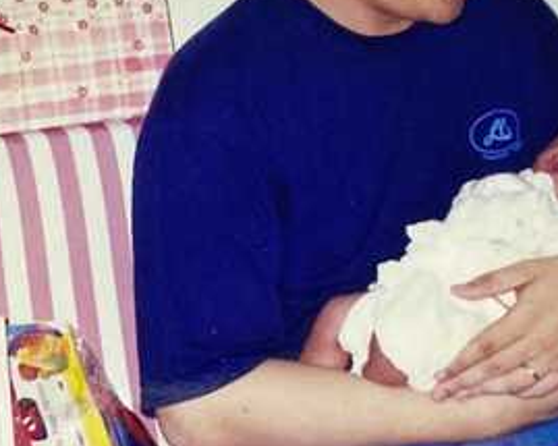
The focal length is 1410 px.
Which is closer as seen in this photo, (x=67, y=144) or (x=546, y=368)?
(x=546, y=368)

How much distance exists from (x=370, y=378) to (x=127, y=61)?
0.64 metres

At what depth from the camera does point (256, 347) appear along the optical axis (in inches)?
53.1

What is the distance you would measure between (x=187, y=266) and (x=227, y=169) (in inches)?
4.1

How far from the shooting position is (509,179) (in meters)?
1.45

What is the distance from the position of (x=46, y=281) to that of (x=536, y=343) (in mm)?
602

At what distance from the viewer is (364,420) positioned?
132cm

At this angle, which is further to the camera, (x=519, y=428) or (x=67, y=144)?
(x=67, y=144)

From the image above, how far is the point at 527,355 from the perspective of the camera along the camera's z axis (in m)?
1.33

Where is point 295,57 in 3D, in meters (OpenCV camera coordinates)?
(0.02, -0.17, 1.43)

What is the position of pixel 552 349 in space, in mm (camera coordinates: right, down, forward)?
(258, 119, 1344)

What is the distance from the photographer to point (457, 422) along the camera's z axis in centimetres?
132

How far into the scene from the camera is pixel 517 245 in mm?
1400

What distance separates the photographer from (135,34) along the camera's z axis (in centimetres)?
182

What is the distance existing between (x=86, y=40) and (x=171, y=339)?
58 centimetres

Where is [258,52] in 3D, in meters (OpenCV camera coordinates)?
(-0.02, -0.17, 1.42)

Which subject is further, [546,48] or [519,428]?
[546,48]

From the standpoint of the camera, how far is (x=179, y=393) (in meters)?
1.34

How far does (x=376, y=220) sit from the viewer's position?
1.47 m

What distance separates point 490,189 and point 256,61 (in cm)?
27

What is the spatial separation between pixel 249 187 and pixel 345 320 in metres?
0.16
